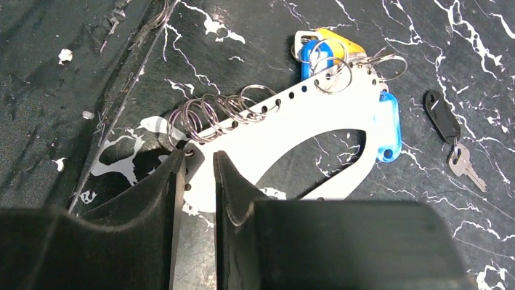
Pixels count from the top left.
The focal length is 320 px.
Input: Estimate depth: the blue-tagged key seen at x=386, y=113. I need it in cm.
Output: Roughly 21.5 cm.
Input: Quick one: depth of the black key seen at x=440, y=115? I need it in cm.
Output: 24.4 cm.
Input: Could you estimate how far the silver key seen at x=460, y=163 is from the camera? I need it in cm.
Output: Around 25.0 cm.
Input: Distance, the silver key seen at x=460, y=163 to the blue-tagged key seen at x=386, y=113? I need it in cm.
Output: Roughly 9.5 cm.
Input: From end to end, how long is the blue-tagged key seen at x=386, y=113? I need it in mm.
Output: It's 49 mm long.
